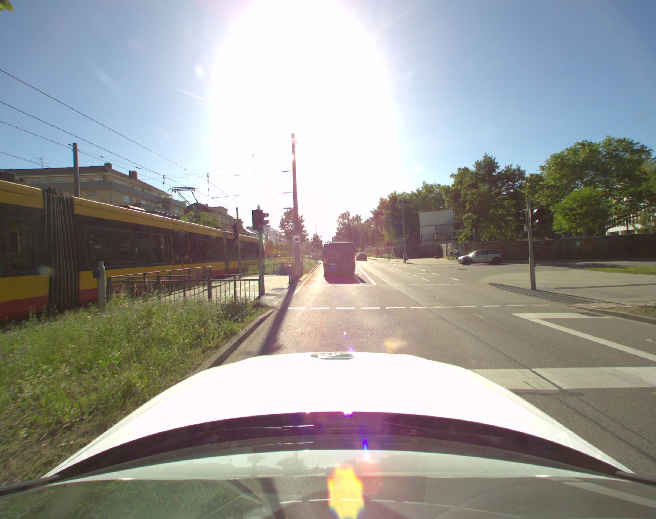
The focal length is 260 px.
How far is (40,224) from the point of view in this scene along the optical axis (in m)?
6.54

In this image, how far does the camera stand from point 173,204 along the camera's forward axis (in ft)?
195

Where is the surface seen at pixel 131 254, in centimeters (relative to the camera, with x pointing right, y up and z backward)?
(-736, 18, -987)

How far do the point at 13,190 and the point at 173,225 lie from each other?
606 cm

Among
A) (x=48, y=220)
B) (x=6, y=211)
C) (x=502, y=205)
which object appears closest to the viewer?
(x=6, y=211)

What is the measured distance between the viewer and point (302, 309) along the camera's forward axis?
7285 millimetres

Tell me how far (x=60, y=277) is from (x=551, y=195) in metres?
60.4

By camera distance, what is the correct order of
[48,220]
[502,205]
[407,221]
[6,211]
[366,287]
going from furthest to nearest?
[407,221]
[502,205]
[366,287]
[48,220]
[6,211]

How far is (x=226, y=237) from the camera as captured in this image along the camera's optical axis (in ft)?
60.1

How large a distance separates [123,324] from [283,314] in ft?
10.9

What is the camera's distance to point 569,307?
7.04m

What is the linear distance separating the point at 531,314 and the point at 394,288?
5191 mm

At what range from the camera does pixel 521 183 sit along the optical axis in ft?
156

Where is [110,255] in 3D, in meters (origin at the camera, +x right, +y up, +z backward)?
(-7.77, 0.13, -9.44)

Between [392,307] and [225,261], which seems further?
[225,261]

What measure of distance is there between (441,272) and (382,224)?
4909cm

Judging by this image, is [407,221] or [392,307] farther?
[407,221]

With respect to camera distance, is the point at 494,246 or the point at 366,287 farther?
the point at 494,246

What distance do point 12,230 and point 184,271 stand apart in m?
6.81

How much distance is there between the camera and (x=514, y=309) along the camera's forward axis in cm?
684

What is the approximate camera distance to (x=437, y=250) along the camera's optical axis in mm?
43582

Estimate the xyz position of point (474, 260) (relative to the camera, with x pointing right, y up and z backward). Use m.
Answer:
(14.06, -0.05, -25.07)

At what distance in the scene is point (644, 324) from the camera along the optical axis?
207 inches
